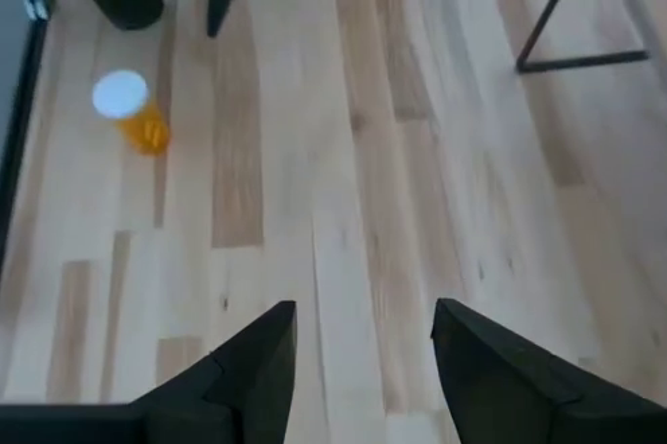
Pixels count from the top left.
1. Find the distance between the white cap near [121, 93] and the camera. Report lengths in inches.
14.3 inches.
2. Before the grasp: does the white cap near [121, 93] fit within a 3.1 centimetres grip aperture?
Nope.
